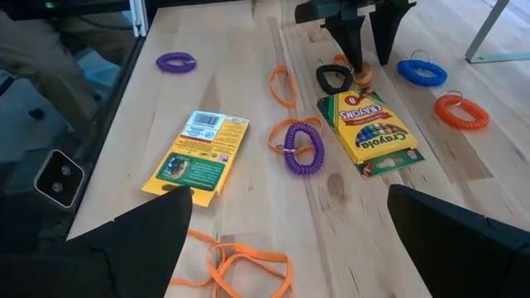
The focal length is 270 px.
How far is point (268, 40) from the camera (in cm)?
43.2
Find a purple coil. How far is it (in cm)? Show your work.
Location: (301, 169)
Edge pixels: (283, 149), (324, 149)
Size in pixels = 324 - 283 = 41 px
Physical size ~ 4.2 cm
Depth = focal length * physical size / size in pixels = 270 * 4.2 / 41 = 27.7 cm
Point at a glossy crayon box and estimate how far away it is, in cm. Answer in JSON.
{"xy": [373, 132], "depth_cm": 28.5}
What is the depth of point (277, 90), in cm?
35.3
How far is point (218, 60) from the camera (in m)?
0.41
